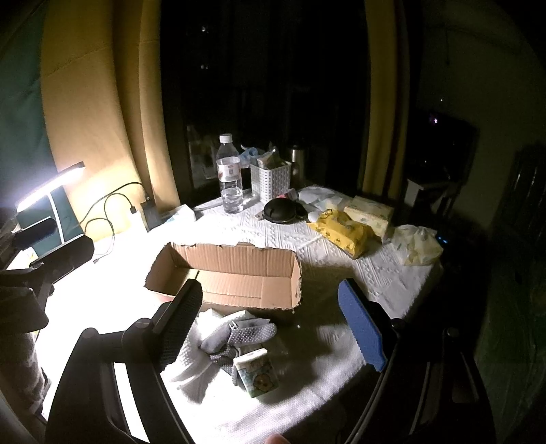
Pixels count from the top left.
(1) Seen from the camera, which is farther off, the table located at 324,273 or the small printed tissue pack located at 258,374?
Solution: the table
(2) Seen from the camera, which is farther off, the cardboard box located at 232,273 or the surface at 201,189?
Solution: the surface at 201,189
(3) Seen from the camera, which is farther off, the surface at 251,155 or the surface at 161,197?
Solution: the surface at 251,155
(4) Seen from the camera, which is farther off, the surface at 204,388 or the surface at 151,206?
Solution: the surface at 151,206
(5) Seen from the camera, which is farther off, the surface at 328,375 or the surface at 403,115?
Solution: the surface at 403,115
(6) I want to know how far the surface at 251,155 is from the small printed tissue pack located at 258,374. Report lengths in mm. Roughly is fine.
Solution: 559 mm
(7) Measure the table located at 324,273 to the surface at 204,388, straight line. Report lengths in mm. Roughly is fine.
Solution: 316 mm
